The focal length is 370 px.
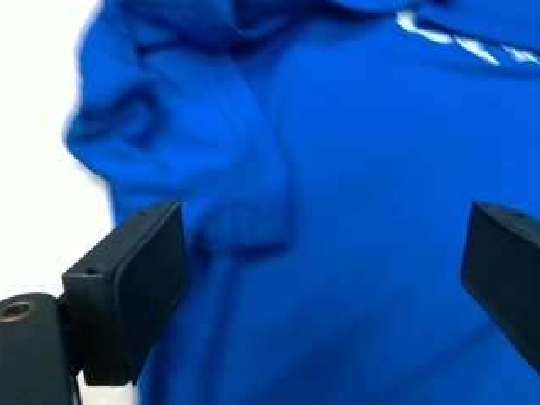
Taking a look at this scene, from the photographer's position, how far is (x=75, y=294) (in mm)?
66

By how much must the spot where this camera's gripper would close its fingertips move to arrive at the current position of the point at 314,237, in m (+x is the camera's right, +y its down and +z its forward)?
(0.002, 0.007, 0.040)

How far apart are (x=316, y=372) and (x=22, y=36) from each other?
0.24 meters

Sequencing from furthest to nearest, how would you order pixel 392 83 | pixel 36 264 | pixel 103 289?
pixel 392 83 > pixel 36 264 > pixel 103 289

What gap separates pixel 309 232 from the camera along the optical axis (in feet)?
0.51

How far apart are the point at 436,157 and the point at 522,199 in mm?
41

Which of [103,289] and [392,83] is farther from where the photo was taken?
[392,83]

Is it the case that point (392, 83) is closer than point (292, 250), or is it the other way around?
point (292, 250)

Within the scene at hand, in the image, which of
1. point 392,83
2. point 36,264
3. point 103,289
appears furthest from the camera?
point 392,83

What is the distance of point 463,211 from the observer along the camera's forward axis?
0.15 m

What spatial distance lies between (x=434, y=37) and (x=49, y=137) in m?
0.21

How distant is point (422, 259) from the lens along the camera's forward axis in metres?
0.15

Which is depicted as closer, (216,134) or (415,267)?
(415,267)

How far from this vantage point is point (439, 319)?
0.13 m

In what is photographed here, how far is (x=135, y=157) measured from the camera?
0.16 m

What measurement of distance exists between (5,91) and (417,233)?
21.6 centimetres

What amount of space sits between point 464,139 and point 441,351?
0.325ft

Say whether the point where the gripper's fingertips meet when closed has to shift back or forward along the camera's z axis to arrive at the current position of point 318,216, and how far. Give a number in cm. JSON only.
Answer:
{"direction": "forward", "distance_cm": 4.4}

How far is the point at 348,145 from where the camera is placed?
0.17m

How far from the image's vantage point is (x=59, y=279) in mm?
152

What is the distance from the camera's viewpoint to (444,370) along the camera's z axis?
12.6 centimetres

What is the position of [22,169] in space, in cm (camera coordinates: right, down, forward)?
(-11.4, -1.5, 17.5)

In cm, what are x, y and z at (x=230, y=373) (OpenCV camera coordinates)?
(-1.4, 6.2, 13.2)

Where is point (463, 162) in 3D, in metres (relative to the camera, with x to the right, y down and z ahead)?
(0.090, -0.018, 0.164)

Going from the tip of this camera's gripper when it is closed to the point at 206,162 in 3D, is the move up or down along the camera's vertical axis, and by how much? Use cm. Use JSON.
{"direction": "up", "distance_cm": 2.6}

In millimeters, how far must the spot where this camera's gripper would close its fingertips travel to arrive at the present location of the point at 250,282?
47

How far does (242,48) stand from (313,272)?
5.03 inches
